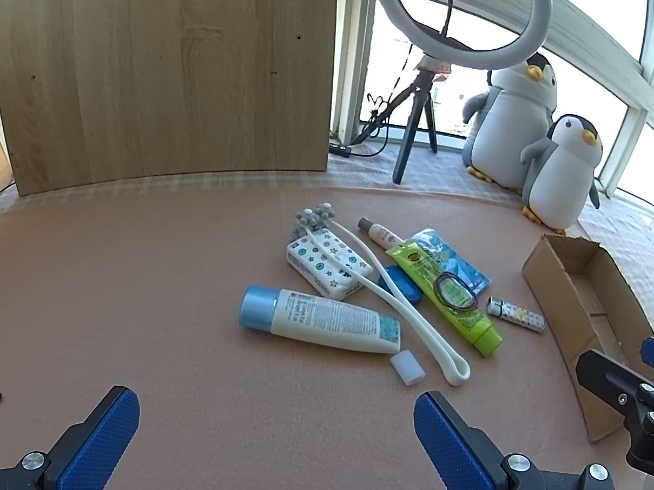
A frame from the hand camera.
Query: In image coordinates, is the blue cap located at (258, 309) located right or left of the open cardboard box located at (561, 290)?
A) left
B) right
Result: A) left
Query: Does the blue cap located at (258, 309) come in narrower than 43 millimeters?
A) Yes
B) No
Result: A) Yes
